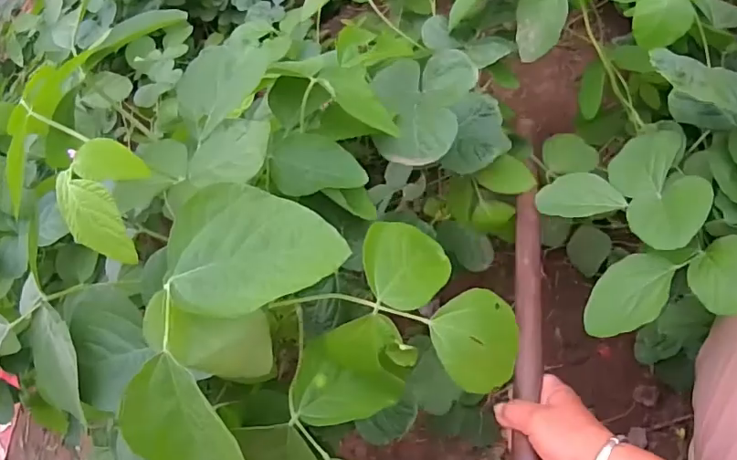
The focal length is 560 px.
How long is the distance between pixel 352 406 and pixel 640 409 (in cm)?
53.7

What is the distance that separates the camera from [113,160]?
0.955 ft

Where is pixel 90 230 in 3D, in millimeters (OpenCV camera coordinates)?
(-145, -4, 267)

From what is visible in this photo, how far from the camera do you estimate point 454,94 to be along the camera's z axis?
1.693 feet

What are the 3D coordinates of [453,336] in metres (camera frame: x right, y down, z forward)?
(0.048, 0.061, 0.315)

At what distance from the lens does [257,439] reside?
1.206ft

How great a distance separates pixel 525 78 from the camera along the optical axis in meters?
1.005

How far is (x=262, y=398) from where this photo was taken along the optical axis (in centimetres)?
48.1

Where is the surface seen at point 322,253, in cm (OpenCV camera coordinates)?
(-2.5, 1.2, 30.6)

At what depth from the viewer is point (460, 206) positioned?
604 mm

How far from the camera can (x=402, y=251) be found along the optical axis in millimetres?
342

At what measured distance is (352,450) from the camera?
859 mm

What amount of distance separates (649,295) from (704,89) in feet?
0.586

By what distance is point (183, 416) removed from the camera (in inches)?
11.08
